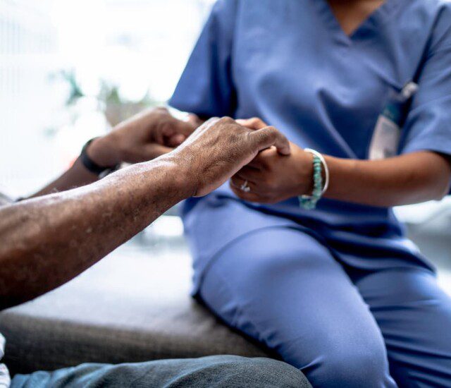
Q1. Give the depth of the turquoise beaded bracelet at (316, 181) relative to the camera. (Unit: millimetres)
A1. 821

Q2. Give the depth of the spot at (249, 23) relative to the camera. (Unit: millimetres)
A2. 940

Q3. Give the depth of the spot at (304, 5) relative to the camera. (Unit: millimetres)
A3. 937

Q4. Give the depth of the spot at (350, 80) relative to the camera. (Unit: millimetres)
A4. 908

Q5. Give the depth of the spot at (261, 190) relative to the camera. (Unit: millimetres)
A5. 808

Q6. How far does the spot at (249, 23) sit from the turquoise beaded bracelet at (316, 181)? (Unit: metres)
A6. 0.262

